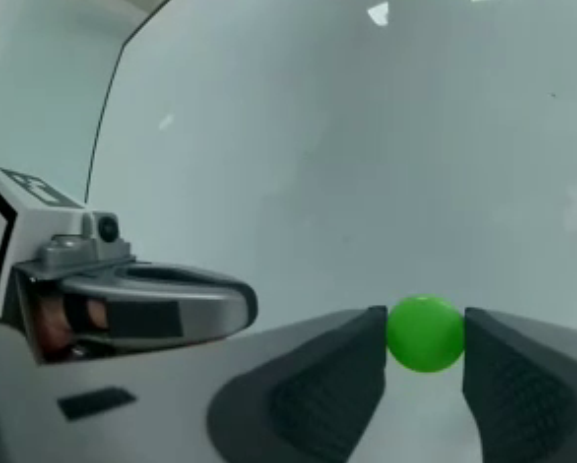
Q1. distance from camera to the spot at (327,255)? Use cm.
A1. about 22.5 centimetres

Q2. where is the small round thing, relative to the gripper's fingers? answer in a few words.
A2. between the two fingertips

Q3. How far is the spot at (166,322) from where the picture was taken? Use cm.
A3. about 16.3 centimetres

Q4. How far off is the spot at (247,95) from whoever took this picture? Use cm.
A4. about 31.3 centimetres

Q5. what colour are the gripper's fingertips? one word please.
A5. black

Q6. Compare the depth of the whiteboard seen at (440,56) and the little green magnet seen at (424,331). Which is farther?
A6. the whiteboard

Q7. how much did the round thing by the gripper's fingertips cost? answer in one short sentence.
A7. i can't tell its price from the photo.

